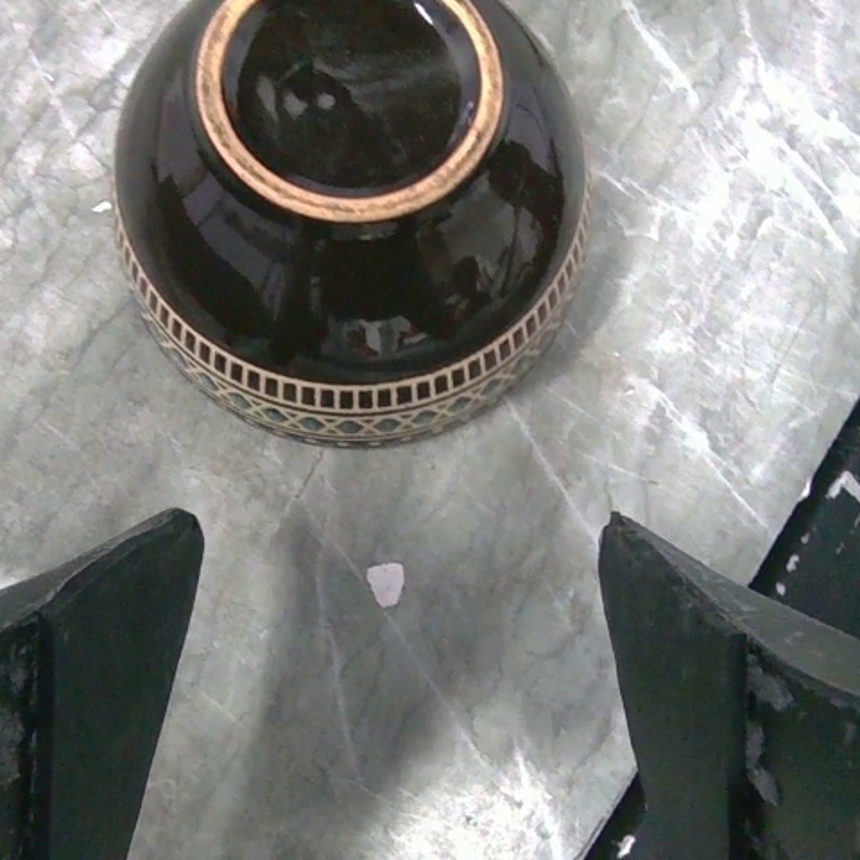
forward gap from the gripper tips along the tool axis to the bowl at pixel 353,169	4 centimeters
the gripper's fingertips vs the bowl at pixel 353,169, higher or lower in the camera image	lower
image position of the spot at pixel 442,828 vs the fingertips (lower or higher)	lower
